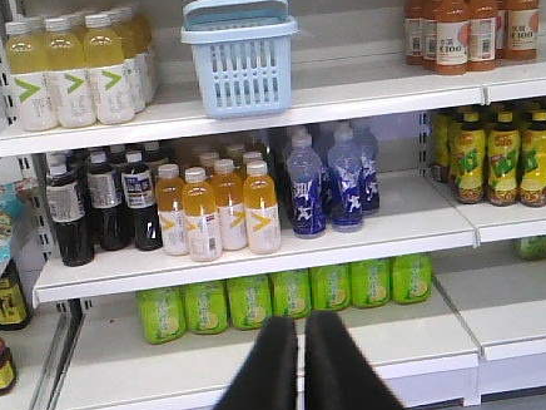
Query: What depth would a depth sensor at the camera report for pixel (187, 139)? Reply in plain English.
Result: About 1.35 m from the camera.
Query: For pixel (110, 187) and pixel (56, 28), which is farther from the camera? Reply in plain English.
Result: Pixel (110, 187) is more distant.
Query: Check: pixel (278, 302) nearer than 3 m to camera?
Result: yes
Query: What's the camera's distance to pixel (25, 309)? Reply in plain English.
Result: Approximately 1.56 m.
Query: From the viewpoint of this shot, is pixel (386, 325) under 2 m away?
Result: yes
